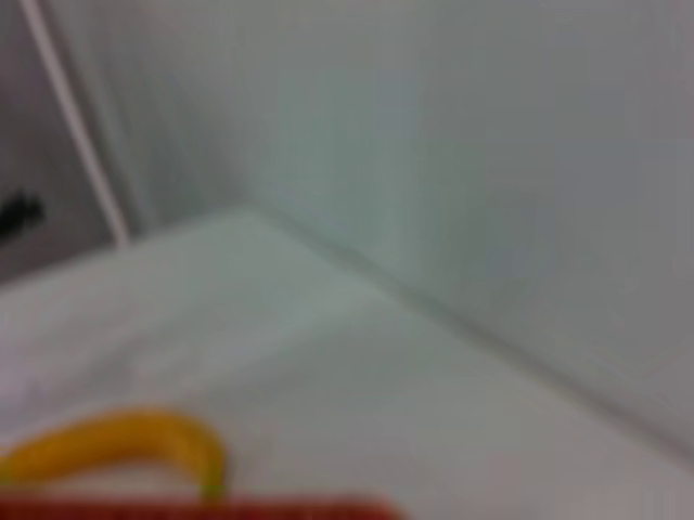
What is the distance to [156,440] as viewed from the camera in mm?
442

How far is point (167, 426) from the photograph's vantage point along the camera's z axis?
0.445m

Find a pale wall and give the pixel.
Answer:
(488, 163)

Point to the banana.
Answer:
(119, 444)

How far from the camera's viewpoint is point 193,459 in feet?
1.390
